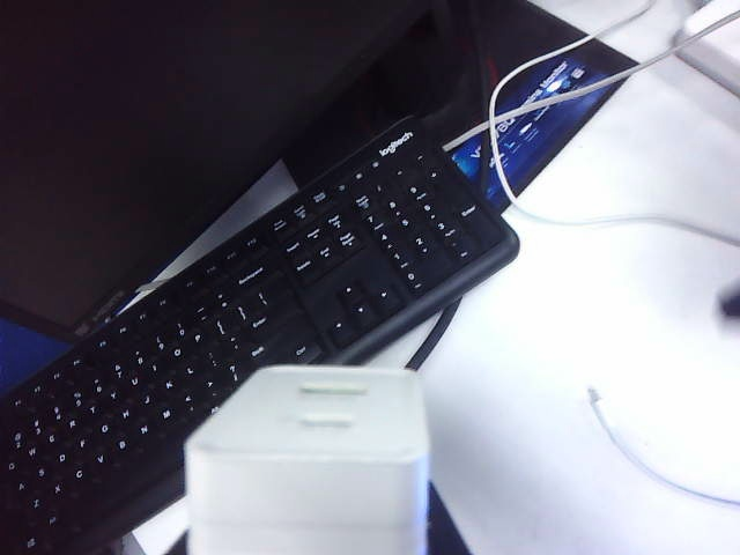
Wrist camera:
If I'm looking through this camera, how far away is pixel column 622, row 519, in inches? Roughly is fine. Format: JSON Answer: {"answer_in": 12}
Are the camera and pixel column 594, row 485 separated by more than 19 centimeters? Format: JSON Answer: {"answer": true}
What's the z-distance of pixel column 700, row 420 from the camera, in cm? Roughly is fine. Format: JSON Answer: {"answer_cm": 32}
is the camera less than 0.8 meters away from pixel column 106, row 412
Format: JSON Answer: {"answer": true}
